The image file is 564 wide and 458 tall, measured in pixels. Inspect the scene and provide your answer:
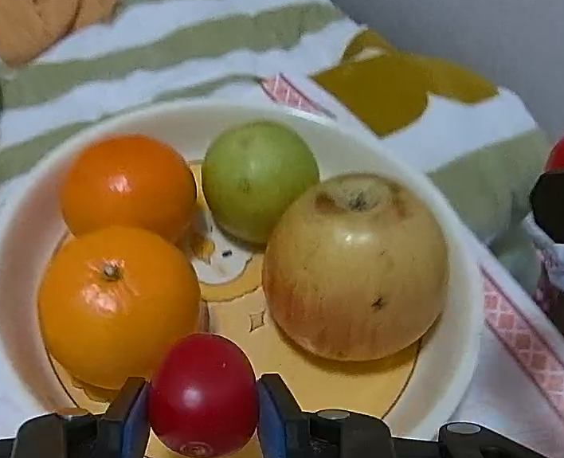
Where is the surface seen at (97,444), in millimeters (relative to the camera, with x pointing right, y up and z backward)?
(-35, -41, -105)

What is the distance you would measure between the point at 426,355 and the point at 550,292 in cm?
60.3

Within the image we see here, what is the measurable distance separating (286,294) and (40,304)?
0.088m

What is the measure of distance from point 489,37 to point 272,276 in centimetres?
70.9

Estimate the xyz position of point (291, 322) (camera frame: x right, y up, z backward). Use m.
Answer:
(0.004, -0.034, -0.218)

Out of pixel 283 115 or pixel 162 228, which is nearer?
pixel 162 228

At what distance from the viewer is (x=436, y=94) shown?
52.5cm

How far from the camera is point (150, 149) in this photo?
24.7 centimetres

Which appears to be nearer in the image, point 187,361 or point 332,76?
point 187,361

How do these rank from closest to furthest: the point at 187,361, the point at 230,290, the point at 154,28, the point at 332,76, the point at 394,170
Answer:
1. the point at 187,361
2. the point at 230,290
3. the point at 394,170
4. the point at 332,76
5. the point at 154,28

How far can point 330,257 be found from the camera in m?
0.203

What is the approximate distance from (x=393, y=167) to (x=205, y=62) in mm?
470

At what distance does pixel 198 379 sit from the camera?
0.458 feet

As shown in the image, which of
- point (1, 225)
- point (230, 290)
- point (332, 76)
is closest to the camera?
point (1, 225)

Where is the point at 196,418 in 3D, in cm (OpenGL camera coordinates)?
(-2.0, -4.5, -13.6)

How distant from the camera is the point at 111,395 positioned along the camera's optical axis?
0.684 feet

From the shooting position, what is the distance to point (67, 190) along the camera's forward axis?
23.8 centimetres

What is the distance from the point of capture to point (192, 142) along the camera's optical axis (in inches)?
11.56

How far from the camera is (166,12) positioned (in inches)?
29.90

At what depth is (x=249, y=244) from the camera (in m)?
0.270

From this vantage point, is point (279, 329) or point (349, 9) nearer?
point (279, 329)

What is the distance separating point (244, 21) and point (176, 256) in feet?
2.014

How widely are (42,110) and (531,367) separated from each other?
579 mm
